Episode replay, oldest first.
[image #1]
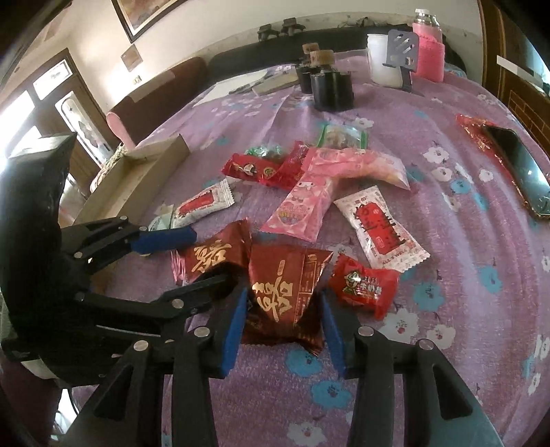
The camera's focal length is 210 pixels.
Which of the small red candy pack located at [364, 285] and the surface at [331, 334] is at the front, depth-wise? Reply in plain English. The nearer to the camera, of the small red candy pack located at [364, 285] and the surface at [331, 334], is the surface at [331, 334].
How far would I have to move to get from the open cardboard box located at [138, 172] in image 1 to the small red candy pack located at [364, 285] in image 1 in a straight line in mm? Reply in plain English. The open cardboard box located at [138, 172] in image 1 and the small red candy pack located at [364, 285] in image 1 are 412 mm apart.
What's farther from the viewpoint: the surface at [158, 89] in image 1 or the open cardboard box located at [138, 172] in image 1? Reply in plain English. As for the surface at [158, 89] in image 1 and the open cardboard box located at [138, 172] in image 1, the farther away is the surface at [158, 89] in image 1.
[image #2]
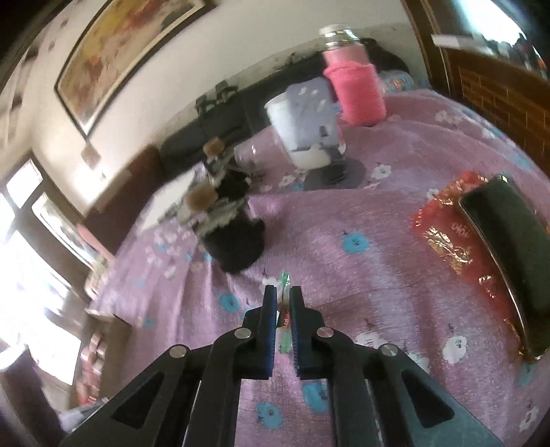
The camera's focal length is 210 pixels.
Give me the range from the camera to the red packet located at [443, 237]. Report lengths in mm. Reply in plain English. Judging by eye, the red packet located at [443, 237] is 129 mm from the camera.
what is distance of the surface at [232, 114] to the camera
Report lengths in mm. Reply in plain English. Along the camera's viewing axis, the surface at [232, 114] is 1181 mm out.
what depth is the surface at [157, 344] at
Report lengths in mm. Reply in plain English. The surface at [157, 344] has a depth from the camera of 203 mm.
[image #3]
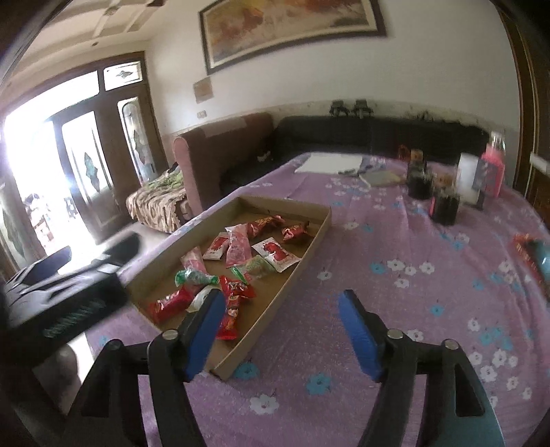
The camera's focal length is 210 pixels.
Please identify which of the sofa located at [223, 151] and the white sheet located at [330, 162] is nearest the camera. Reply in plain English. In the comparison between the sofa located at [223, 151] and the white sheet located at [330, 162], the closer to the camera is the white sheet.
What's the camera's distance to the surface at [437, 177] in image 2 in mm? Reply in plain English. In camera coordinates, the surface at [437, 177] in image 2 has a depth of 164 mm.
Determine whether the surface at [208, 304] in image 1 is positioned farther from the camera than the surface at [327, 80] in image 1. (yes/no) No
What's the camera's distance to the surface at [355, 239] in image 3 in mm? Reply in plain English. Looking through the camera, the surface at [355, 239] in image 3 is about 321 mm away.
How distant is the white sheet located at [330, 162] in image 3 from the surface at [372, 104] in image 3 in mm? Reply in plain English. The Euclidean distance from the surface at [372, 104] in image 3 to the white sheet located at [330, 162] in image 3 measures 1192 mm.
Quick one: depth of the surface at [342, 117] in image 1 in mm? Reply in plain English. The distance from the camera to the surface at [342, 117] in image 1 comes out to 233 mm.
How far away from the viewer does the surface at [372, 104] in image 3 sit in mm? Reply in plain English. In camera coordinates, the surface at [372, 104] in image 3 has a depth of 1322 mm.
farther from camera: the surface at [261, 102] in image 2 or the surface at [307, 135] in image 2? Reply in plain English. Looking at the surface at [261, 102] in image 2 and the surface at [307, 135] in image 2, the one further back is the surface at [261, 102] in image 2.
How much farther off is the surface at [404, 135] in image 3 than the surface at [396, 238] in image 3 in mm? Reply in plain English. The depth of the surface at [404, 135] in image 3 minus the depth of the surface at [396, 238] in image 3 comes out to 865 mm.
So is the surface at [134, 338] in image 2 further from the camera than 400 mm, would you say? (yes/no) No
